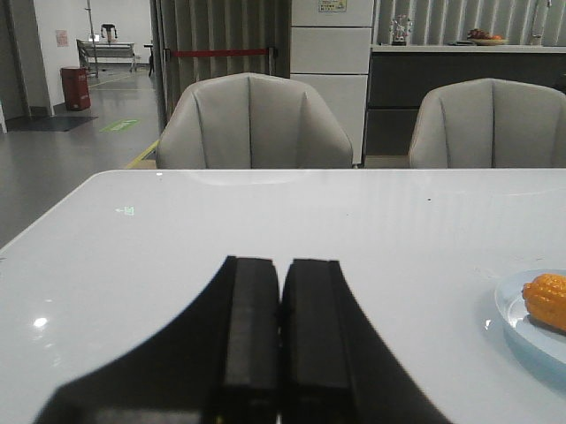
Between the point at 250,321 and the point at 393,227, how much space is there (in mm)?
575

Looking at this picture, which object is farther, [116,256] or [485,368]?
[116,256]

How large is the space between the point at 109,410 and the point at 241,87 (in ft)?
3.81

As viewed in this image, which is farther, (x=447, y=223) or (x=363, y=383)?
(x=447, y=223)

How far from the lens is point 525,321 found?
425 millimetres

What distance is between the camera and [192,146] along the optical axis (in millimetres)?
1098

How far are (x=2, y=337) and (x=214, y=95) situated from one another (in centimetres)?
83.7

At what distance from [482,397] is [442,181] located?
550 millimetres

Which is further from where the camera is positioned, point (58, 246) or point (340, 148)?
point (340, 148)

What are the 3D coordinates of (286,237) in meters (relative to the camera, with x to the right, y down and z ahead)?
(0.004, 0.063, 0.610)

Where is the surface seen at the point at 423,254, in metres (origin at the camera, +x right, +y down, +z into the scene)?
(0.179, 0.080, 0.559)

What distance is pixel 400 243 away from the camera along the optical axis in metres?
0.59

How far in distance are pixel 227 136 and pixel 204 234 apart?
57.6 centimetres

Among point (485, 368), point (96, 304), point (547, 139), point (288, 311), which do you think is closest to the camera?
point (288, 311)

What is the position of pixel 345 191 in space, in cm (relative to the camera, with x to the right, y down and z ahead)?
(11.2, -0.2, 78.9)

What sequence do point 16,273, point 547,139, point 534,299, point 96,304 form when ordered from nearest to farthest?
1. point 534,299
2. point 96,304
3. point 16,273
4. point 547,139

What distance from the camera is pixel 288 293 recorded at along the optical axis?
0.330 ft

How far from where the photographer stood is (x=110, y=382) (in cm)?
6.6

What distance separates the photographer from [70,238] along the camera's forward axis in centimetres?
60.5

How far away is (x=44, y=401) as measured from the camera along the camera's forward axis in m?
0.34

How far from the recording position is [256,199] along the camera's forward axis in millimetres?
751

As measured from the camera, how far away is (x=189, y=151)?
43.00 inches

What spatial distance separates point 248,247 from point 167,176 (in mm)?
363
